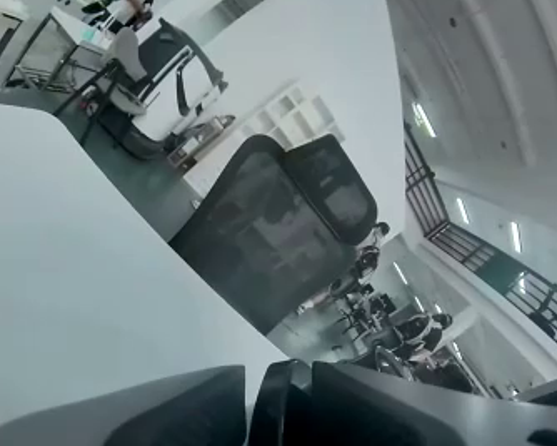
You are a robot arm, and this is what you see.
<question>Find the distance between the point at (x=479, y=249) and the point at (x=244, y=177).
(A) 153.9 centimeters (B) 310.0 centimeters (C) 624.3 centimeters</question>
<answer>(C)</answer>
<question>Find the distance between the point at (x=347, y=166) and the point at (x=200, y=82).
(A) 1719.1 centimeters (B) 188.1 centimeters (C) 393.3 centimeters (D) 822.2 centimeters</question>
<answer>(B)</answer>
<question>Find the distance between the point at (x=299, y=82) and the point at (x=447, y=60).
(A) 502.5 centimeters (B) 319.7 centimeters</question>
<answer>(A)</answer>
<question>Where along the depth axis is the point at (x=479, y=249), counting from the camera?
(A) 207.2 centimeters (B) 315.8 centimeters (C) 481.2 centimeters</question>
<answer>(C)</answer>
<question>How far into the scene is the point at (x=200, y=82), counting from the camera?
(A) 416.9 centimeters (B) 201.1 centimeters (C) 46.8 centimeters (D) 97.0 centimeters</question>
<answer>(B)</answer>
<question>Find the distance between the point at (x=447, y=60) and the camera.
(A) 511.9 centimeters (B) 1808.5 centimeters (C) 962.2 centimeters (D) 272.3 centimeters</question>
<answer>(A)</answer>
